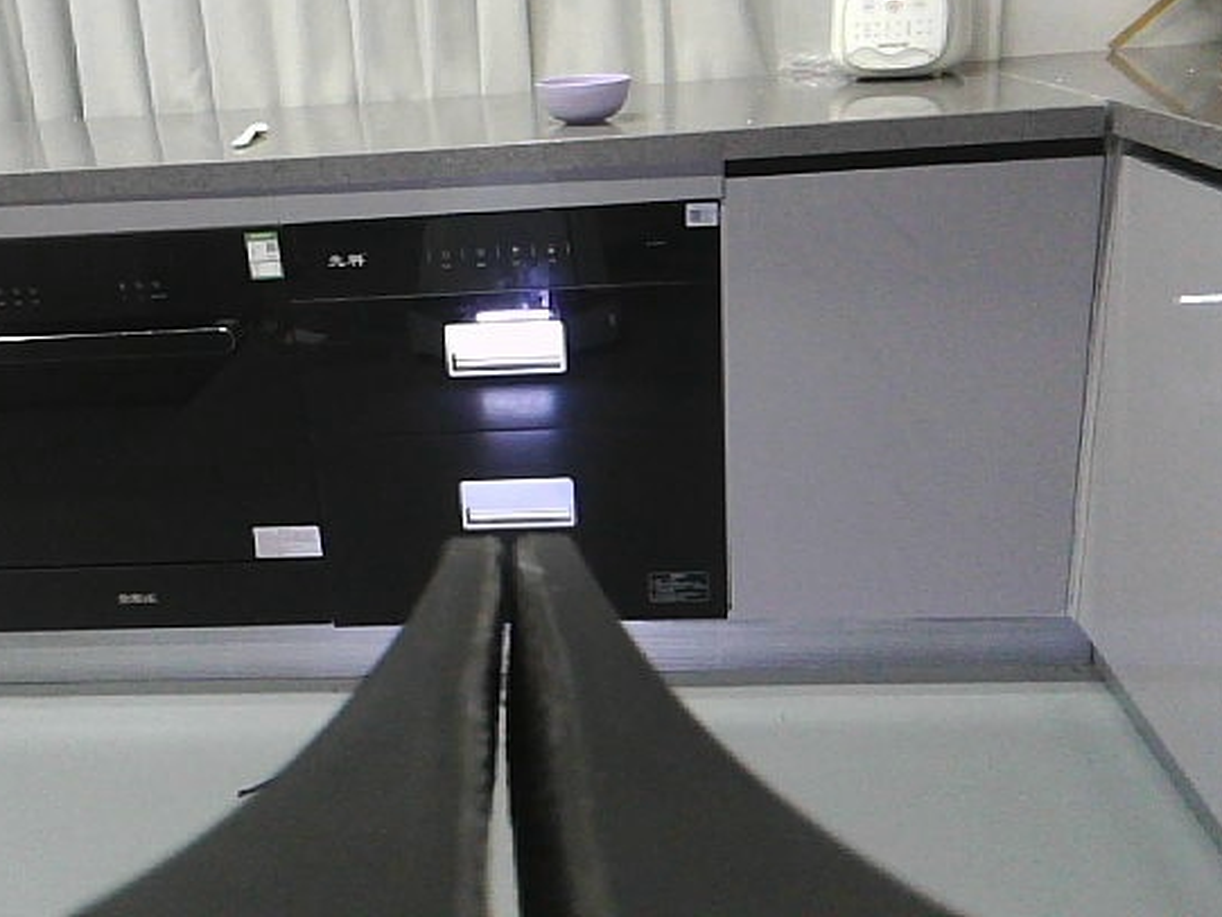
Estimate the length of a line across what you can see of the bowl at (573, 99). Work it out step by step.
Actual size: about 11.6 cm
Opposite edges: (541, 102), (627, 96)
Size in the image = sqrt((627 - 541)^2 + (102 - 96)^2) = 86 px
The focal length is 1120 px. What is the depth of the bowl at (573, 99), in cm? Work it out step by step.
Distance = focal length * actual size / size in the image = 1120 * 11.6 / 86 = 151.1 cm
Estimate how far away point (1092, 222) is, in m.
1.35
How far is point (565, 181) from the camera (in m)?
1.40
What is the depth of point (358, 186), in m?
1.42
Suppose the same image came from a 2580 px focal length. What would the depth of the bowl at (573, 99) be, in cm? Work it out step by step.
Distance = focal length * actual size / size in the image = 2580 * 11.6 / 86 = 348.0 cm
